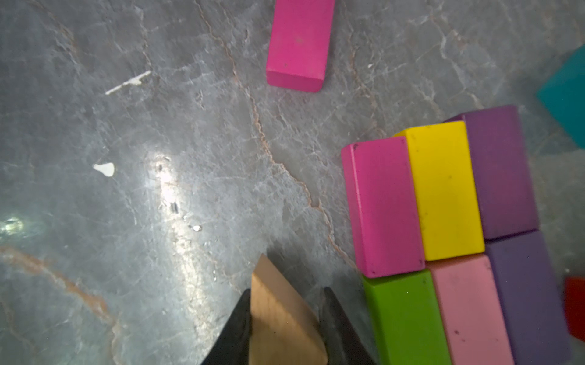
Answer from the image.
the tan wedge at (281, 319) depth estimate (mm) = 76
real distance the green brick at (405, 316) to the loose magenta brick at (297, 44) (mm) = 130
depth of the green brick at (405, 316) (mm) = 95
